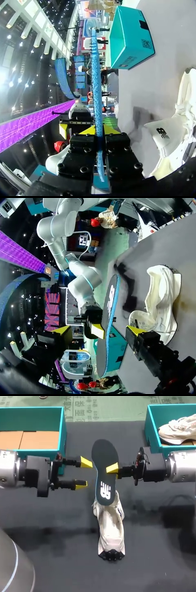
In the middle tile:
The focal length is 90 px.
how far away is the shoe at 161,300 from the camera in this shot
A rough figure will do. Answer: Estimated at 7 inches.
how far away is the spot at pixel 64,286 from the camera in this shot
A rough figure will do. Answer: Estimated at 256 inches.
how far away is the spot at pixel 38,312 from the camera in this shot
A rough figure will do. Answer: Estimated at 231 inches.
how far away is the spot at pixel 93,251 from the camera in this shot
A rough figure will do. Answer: Estimated at 224 inches.
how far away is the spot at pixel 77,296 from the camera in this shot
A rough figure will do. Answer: Estimated at 16 inches.
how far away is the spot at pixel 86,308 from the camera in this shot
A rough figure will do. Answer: Estimated at 12 inches.
